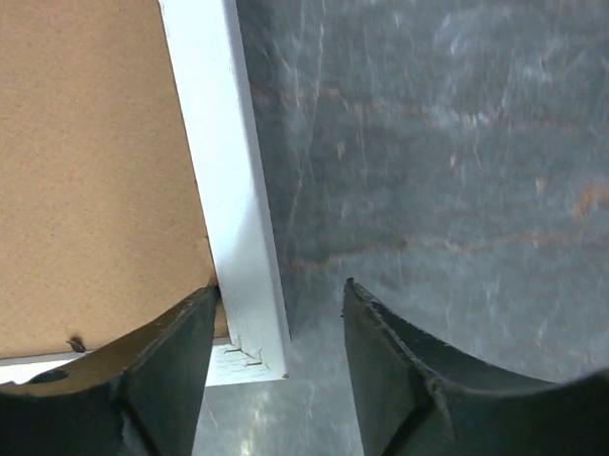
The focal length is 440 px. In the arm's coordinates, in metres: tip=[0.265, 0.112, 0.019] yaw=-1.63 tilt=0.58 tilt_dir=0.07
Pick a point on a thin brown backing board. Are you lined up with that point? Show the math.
Thin brown backing board: at (32, 244)
Going straight down, the gripper lands at: (273, 292)
Offset right in the picture ≈ -0.090 m
Offset up in the picture ≈ 0.014 m
Picture right, in the arm's axes = (cos(yaw), sin(yaw)) = (cos(-1.63), sin(-1.63)) = (-0.059, -0.998)
Picture up, in the arm's axes = (-sin(yaw), cos(yaw)) = (0.998, -0.059)
Move = offset right × picture right + offset up × picture up = -0.090 × (-0.059, -0.998) + 0.014 × (0.998, -0.059) = (0.019, 0.089) m
Goal = tip + move = (0.265, 0.112) + (0.019, 0.089) = (0.284, 0.201) m
Length of the move = √(0.019² + 0.089²) = 0.091 m
Lined up (within 0.02 m)? 0.091 ≥ 0.02, so no
